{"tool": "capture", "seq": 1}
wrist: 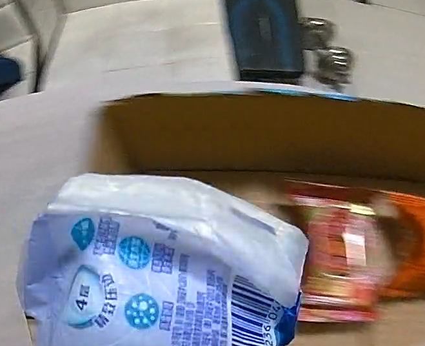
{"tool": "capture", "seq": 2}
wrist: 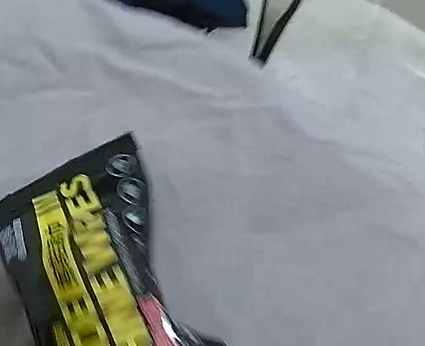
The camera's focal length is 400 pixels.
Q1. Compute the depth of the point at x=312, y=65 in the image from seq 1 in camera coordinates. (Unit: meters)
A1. 1.372

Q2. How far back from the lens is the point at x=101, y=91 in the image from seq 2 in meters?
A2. 0.242

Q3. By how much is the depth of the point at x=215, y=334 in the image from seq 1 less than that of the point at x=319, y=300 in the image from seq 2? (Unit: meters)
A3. 0.127

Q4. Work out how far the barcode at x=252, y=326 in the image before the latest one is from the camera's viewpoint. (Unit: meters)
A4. 0.081

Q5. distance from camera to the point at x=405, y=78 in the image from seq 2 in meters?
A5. 0.682

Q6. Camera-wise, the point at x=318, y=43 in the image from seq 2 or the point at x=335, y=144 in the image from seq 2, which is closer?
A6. point at x=335, y=144 in the image from seq 2

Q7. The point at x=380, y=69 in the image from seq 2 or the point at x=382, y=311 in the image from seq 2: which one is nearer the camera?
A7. point at x=382, y=311 in the image from seq 2

